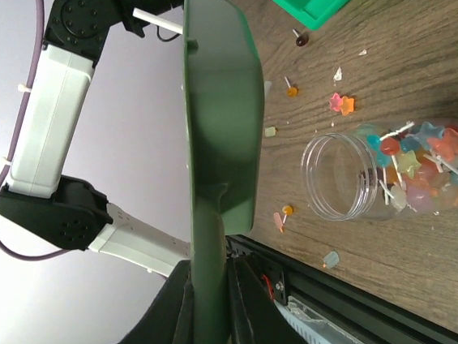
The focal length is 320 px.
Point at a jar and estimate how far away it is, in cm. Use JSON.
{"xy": [380, 171], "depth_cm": 21.0}
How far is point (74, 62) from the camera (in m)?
0.336
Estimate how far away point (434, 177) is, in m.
0.220
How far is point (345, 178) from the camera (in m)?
0.215
